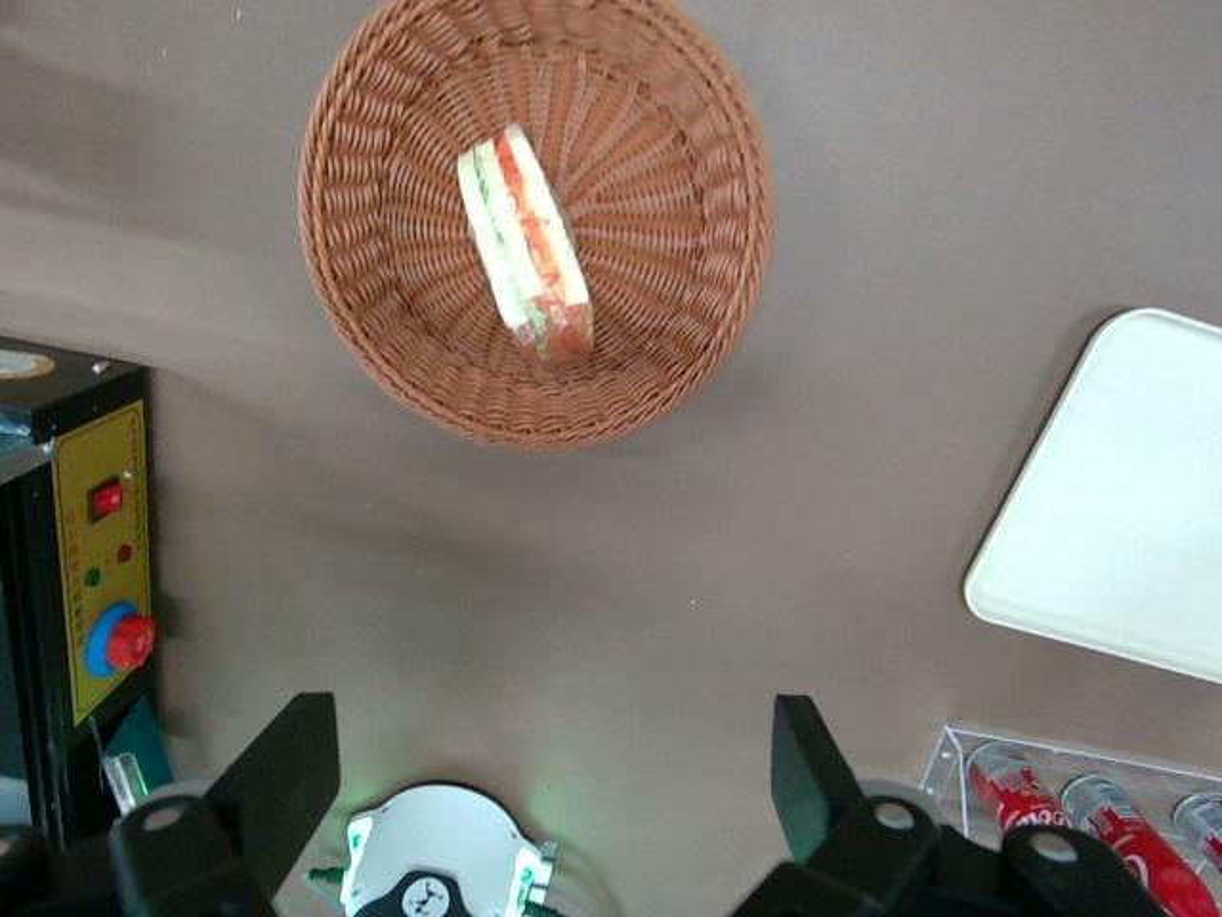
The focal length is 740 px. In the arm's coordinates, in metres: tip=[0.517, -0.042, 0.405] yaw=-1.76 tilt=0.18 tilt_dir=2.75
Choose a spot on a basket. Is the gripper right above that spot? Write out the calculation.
Basket: at (688, 285)
Spot straight below the gripper: (615, 357)
Gap right in the image ≈ 0.050 m
Gap up in the image ≈ 0.050 m
Image right, in the arm's axes = (cos(yaw), sin(yaw)) = (cos(-1.76), sin(-1.76)) = (-0.188, -0.982)
Image up, in the arm's axes = (-sin(yaw), cos(yaw)) = (0.982, -0.188)
Move = gap right · image right + gap up · image up = 0.050 · (-0.188, -0.982) + 0.050 · (0.982, -0.188) = (0.040, -0.059) m
New position = tip + move = (0.517, -0.042) + (0.040, -0.059) = (0.557, -0.101) m
Length of the move = √(0.040² + (-0.059)²) = 0.071 m
Lined up (within 0.02 m)? 0.071 ≥ 0.02, so no
